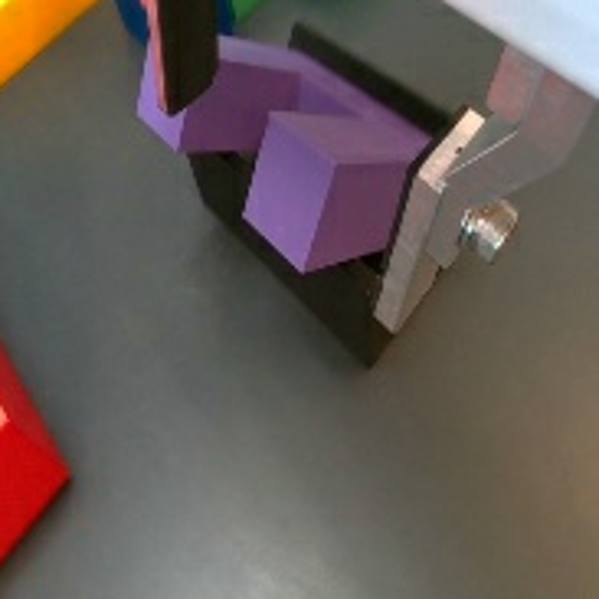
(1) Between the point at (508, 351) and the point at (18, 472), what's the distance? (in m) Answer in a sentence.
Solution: From the point at (508, 351) to the point at (18, 472) it is 0.208 meters.
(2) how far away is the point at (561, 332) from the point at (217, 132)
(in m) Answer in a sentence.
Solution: The vector from the point at (217, 132) to the point at (561, 332) has a length of 0.160 meters.
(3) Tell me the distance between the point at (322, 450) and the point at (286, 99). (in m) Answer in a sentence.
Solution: Taking depth into account, the point at (322, 450) and the point at (286, 99) are 0.120 meters apart.
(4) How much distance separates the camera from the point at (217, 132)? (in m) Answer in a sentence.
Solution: From the viewpoint of this photo, the point at (217, 132) is 0.214 meters away.
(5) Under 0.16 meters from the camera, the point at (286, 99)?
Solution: no
